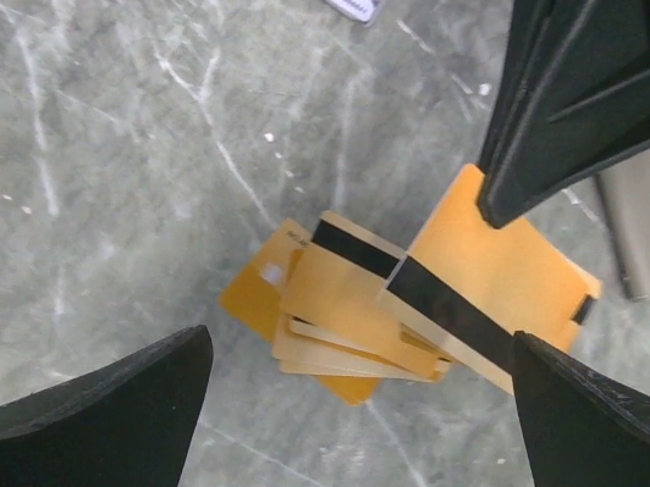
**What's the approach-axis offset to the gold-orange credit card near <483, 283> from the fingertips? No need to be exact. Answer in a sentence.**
Measured along the approach axis, the fingertips are short of the gold-orange credit card near <483, 283> by 0.03 m.

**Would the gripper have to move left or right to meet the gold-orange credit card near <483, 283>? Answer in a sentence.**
To center on the gold-orange credit card near <483, 283>, the arm must translate right.

